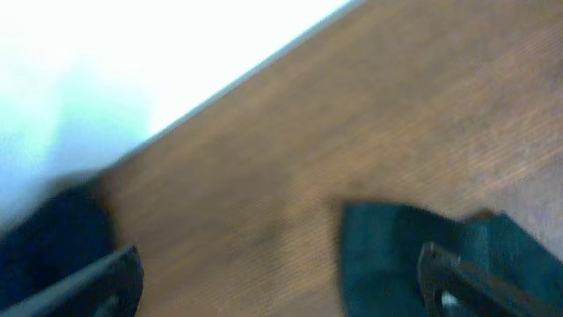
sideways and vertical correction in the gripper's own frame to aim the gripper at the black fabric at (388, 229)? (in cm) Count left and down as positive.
[-6.0, 3.3]
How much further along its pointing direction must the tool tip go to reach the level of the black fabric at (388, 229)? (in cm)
5.5
